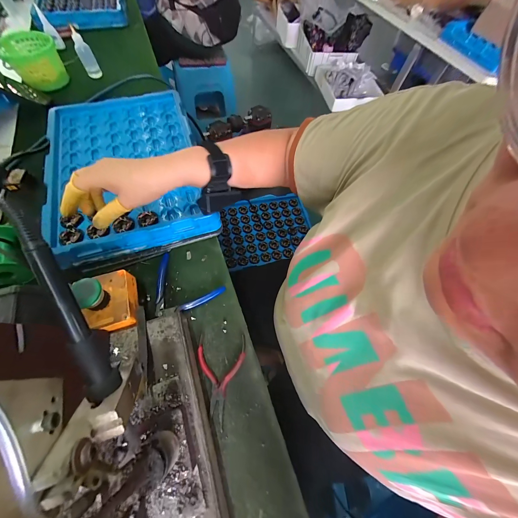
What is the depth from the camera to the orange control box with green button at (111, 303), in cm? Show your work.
Edges: (111, 272), (111, 332)
Actual span across the line of sight ≈ 8.0 cm
Span in the image = 332 - 272 = 60 px
Focal length ≈ 220 px
Depth = focal length · actual span / span in the image = 220 · 8.0 / 60 = 29.3 cm
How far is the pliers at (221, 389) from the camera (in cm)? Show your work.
Edges: (243, 334), (221, 431)
Actual span across the line of sight ≈ 14.4 cm
Span in the image = √((243 - 221)² + (431 - 334)²) = 99 px
Depth = focal length · actual span / span in the image = 220 · 14.4 / 99 = 32.0 cm
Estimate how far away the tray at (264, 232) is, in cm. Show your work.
Edges: (219, 241), (309, 219)
Actual span across the line of sight ≈ 32.1 cm
Span in the image = √((309 - 219)² + (241 - 219)²) = 93 px
Depth = focal length · actual span / span in the image = 220 · 32.1 / 93 = 75.9 cm
